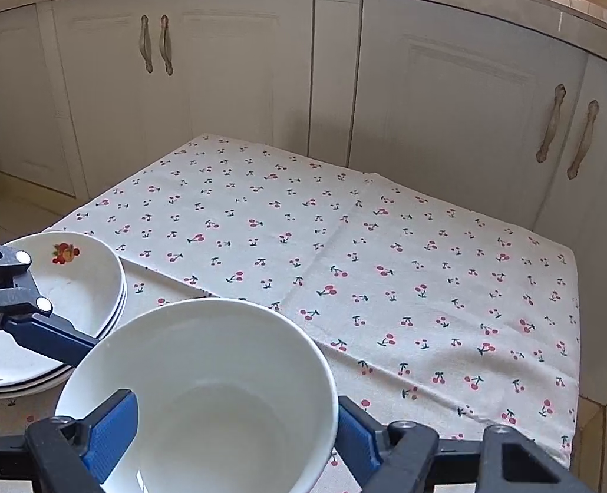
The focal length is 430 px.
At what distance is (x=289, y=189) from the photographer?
1.750 ft

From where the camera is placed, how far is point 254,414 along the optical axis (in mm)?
154

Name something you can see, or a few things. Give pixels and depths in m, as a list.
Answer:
- cherry-print table [365, 261]: 0.432 m
- plain white bowl [223, 367]: 0.161 m

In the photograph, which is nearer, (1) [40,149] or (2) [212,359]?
(2) [212,359]

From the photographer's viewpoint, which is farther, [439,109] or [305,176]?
[439,109]

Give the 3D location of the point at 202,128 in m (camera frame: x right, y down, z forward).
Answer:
(-0.221, -0.271, 0.956)

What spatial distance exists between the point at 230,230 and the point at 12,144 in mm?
1352

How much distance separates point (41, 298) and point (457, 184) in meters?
0.733

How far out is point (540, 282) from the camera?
1.401 feet

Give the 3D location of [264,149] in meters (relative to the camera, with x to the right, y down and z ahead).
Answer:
(-0.053, -0.139, 0.616)

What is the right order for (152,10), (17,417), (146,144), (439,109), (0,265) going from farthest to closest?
(146,144) → (152,10) → (439,109) → (17,417) → (0,265)

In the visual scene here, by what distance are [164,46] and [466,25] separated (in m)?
0.623

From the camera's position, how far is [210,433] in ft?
0.501

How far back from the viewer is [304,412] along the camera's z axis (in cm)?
13.9

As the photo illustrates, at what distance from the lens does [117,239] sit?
44.1 centimetres

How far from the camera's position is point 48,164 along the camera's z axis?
1.294 meters

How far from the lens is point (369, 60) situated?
0.715 m

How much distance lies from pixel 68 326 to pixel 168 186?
1.292 ft
